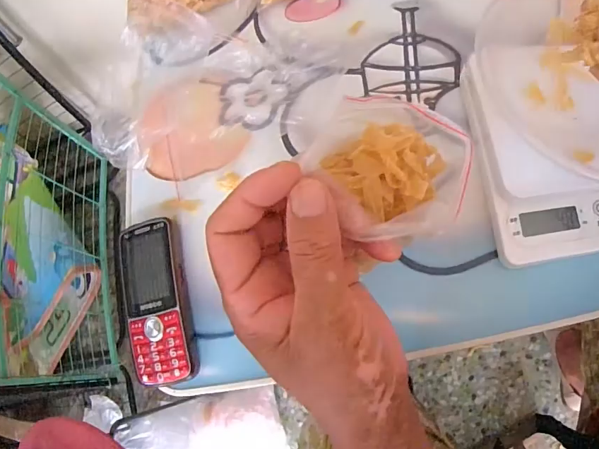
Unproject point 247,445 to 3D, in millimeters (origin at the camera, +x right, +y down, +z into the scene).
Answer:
(-117, 379, 705)

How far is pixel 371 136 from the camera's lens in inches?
8.71

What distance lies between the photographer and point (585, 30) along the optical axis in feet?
0.657

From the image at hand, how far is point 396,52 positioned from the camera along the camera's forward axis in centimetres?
35.5

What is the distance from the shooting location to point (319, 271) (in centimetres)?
17.5

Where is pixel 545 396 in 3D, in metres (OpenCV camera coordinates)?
(0.464, 0.342, 0.703)

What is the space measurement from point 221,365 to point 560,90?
13.16 inches

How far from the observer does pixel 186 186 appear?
0.360 metres

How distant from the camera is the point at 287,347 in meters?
0.184

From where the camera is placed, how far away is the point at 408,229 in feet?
0.626

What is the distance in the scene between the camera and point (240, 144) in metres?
0.352

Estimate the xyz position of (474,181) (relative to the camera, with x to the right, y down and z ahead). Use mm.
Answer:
(130, -34, 309)

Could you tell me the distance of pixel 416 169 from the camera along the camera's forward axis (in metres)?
0.220

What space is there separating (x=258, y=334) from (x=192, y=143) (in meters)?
0.224
